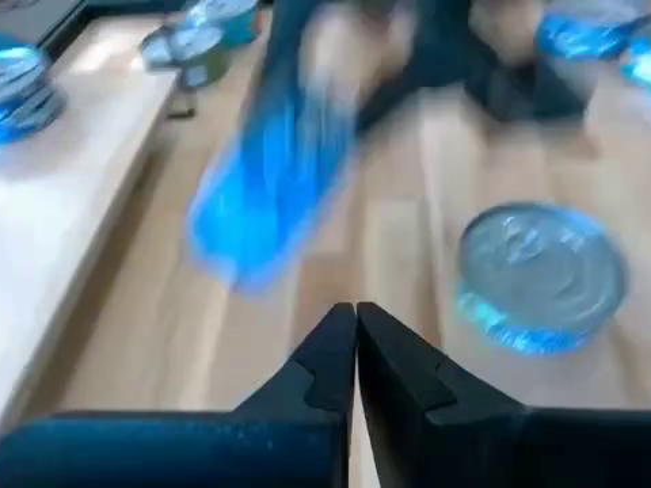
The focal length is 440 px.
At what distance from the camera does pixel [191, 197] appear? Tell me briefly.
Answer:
Estimated at 0.340 m.
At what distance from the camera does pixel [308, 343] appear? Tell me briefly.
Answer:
Estimated at 0.080 m.
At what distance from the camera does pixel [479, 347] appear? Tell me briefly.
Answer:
Estimated at 0.244 m.
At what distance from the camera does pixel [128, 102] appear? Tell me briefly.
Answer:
Estimated at 0.354 m.
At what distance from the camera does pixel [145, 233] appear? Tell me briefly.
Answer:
Estimated at 0.319 m.
